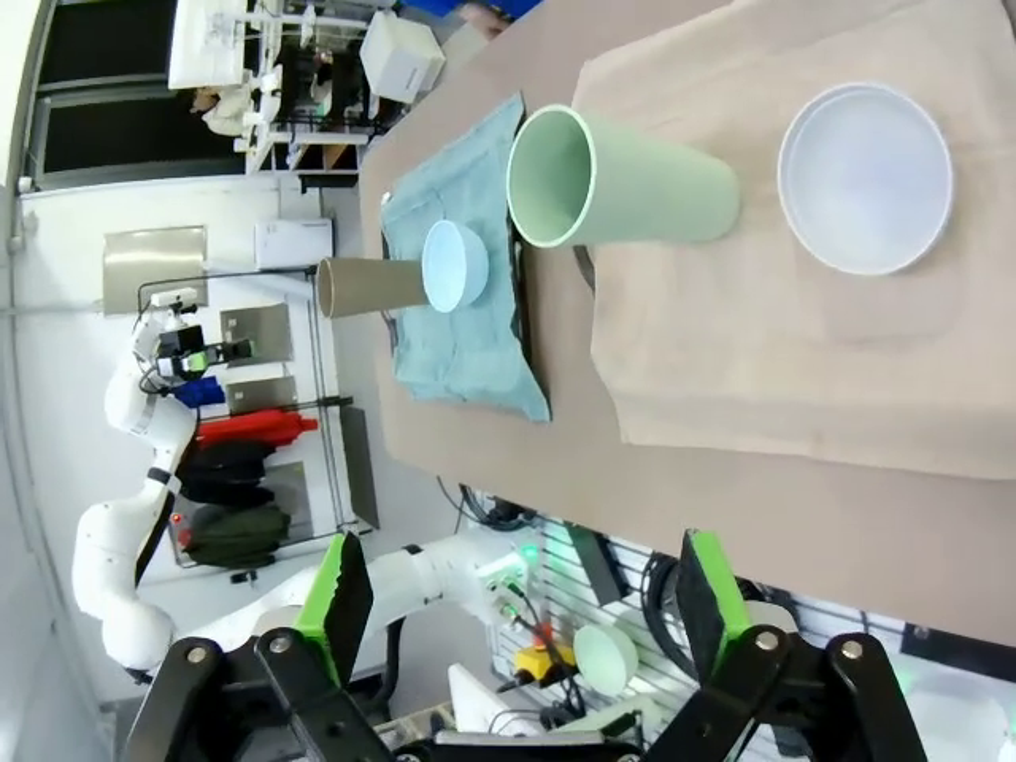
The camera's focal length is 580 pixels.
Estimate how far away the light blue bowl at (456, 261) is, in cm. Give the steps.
True size ≈ 10.1 cm
Opposite edges: (455, 223), (455, 308)
Size in pixels = 308 − 223 = 85 px
Depth = focal length × true size / size in pixels = 580 × 10.1 / 85 = 68.9 cm
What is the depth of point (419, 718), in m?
3.249
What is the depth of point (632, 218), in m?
0.334
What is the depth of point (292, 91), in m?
2.604
